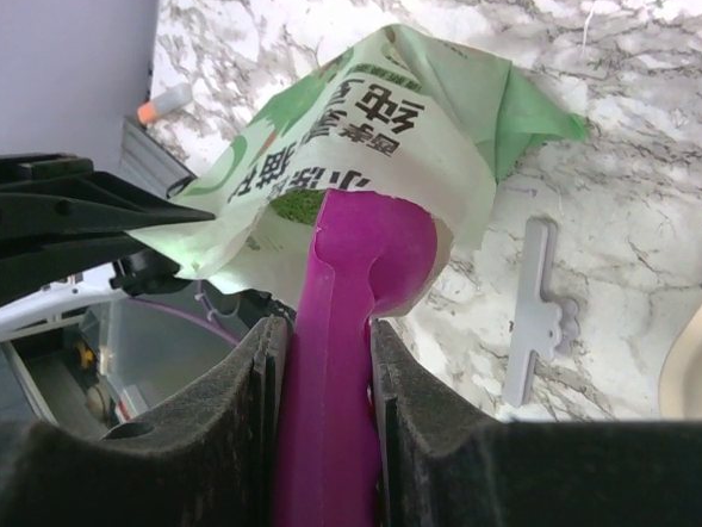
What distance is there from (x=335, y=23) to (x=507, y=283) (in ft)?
0.915

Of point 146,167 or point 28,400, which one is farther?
point 28,400

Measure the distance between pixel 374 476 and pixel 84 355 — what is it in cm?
308.1

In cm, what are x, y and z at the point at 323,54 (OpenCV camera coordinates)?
(-2.6, -19.7, 48.7)

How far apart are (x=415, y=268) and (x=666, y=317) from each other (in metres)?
0.254

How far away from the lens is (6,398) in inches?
85.64

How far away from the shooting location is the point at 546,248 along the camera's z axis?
0.370 m

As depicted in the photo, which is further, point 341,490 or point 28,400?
point 28,400

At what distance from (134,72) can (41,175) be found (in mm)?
548

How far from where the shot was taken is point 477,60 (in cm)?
31.5

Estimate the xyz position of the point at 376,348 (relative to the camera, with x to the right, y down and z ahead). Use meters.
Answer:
(0.006, 0.019, 0.118)

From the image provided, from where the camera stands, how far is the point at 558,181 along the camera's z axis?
362 mm

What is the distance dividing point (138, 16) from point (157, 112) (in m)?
0.143

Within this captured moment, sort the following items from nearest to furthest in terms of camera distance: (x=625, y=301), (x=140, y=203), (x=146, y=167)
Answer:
(x=140, y=203)
(x=625, y=301)
(x=146, y=167)

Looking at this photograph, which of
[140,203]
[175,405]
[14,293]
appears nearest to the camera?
[175,405]

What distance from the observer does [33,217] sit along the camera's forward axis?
243 mm

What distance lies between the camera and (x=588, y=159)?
13.59 inches

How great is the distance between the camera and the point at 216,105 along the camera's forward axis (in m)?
0.620

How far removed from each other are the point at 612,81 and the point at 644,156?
2.04 inches

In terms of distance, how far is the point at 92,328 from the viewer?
2.377m

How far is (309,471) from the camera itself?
95mm

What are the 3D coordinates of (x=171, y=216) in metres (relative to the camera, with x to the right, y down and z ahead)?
(-0.100, -0.026, 0.288)

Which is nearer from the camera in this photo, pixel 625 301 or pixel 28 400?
pixel 625 301
